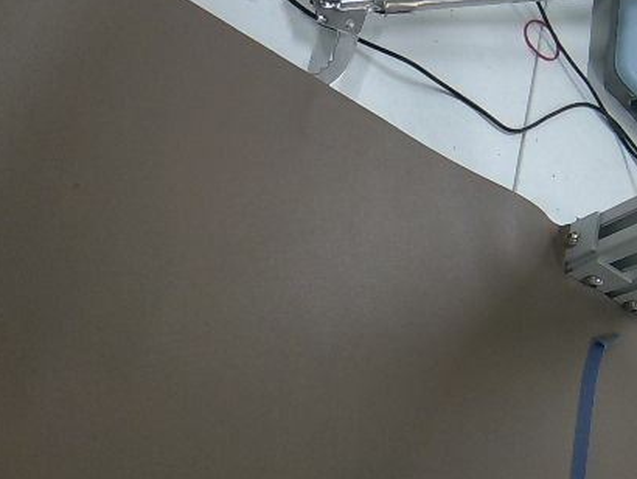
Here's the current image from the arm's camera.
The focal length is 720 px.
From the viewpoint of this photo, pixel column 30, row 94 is 295 mm away.
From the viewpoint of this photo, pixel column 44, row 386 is 256 mm away.
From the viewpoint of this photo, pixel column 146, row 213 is 300 mm away.
